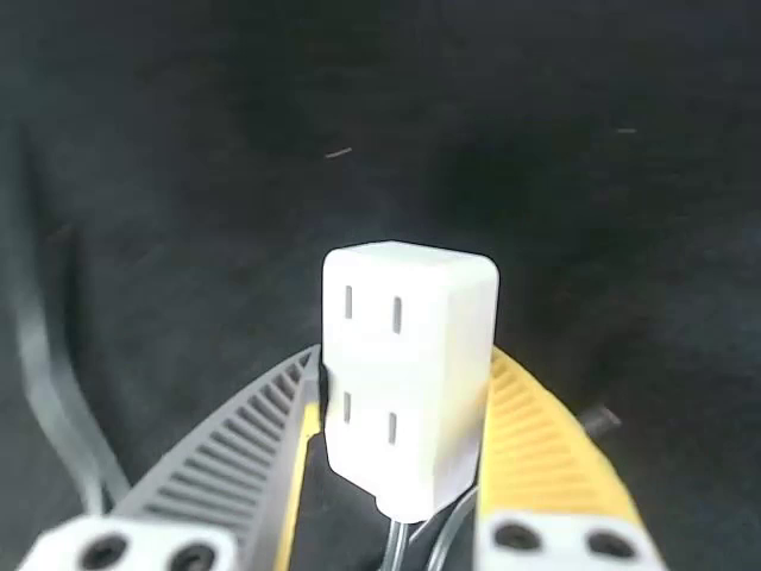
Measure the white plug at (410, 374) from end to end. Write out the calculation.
Physical size ≈ 6.1 cm
Edges: (410, 245), (410, 522)
Apparent size = 522 - 245 = 277 px
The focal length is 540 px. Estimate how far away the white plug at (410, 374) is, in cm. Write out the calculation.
Depth = focal length · physical size / apparent size = 540 · 6.1 / 277 = 11.9 cm
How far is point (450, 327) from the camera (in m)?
0.111
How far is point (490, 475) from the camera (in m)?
0.094
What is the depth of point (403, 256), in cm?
11.9
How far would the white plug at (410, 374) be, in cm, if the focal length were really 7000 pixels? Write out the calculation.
Depth = focal length · physical size / apparent size = 7000 · 6.1 / 277 = 154.2 cm
